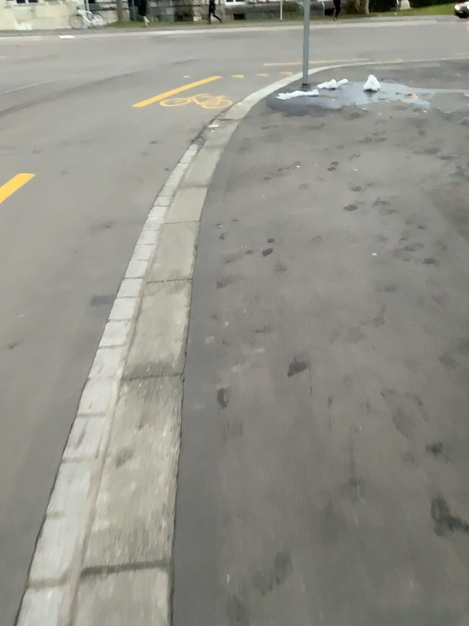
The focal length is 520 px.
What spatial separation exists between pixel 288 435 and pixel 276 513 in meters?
0.32

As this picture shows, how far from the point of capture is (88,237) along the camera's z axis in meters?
3.34

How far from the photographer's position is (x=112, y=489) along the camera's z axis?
1.64 meters

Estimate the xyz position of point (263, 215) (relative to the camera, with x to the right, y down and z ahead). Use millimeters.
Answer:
(204, -612, 3469)

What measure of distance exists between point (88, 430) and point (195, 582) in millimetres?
739

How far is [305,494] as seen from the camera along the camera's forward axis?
5.12ft

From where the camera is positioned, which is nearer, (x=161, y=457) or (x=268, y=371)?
(x=161, y=457)

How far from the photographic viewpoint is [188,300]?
2562mm

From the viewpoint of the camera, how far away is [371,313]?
7.83 feet

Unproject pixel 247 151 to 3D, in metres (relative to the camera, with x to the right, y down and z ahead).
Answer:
(0.12, -1.43, 4.77)

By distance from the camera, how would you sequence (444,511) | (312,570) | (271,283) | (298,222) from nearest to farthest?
(312,570) < (444,511) < (271,283) < (298,222)

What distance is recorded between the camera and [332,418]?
1.83 meters

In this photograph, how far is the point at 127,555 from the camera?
1.43 meters

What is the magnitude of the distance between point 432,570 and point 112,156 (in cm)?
441

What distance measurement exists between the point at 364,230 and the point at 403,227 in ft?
0.81

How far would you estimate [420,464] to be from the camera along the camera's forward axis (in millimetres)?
1635

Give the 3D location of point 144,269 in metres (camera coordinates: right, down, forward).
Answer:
(-0.51, -0.21, 2.93)

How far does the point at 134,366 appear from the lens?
2152mm

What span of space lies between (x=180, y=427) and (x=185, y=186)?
264 centimetres

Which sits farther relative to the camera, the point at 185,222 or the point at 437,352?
the point at 185,222

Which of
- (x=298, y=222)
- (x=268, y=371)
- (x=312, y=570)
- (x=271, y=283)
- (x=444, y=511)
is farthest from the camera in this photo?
(x=298, y=222)

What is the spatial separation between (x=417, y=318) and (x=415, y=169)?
2.29 metres

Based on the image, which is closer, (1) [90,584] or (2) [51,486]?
(1) [90,584]
